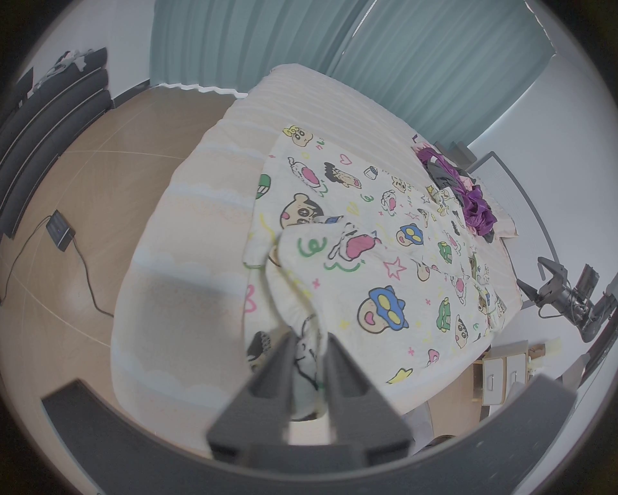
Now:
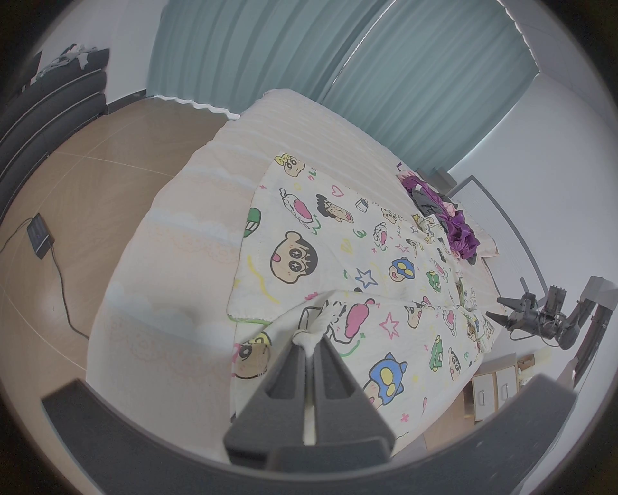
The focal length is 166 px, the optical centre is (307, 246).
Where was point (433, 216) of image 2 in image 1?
[448, 188]
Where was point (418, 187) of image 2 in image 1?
[433, 159]
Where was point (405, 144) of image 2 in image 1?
[421, 117]
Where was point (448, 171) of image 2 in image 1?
[468, 146]
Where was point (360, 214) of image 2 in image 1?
[368, 181]
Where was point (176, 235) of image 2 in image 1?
[195, 201]
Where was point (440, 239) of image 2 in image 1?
[455, 212]
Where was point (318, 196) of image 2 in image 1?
[326, 164]
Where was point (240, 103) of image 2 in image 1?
[247, 82]
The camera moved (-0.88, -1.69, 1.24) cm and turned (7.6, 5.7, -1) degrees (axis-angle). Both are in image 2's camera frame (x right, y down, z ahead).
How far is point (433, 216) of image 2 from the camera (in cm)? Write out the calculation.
Same point in image 1: (448, 188)
Lens distortion: too large to triangulate
Depth ~ 45.4 cm
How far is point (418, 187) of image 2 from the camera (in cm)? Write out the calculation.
Same point in image 1: (433, 159)
Lens distortion: too large to triangulate
Depth ~ 51.4 cm
